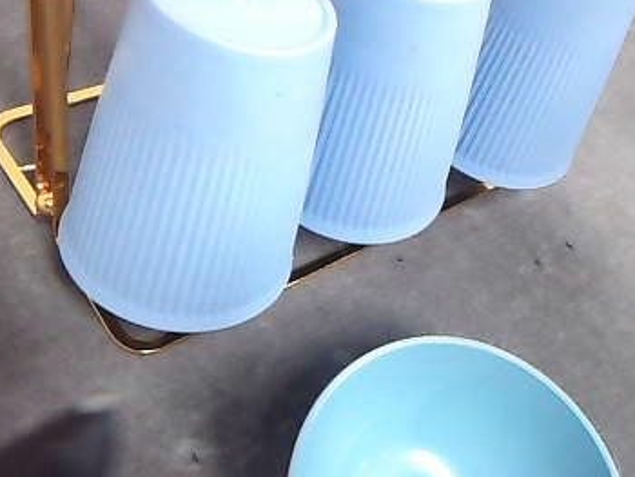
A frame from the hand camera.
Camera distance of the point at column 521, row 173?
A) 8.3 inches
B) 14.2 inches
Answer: B
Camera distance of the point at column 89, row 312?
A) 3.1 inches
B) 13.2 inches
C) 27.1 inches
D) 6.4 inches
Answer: B
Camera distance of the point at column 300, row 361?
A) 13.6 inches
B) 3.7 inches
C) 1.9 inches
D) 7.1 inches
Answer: A
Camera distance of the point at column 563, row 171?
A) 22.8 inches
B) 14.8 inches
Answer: B
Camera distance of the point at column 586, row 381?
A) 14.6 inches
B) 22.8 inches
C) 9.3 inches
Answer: A
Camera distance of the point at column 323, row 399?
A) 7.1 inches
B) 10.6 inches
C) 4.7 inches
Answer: B
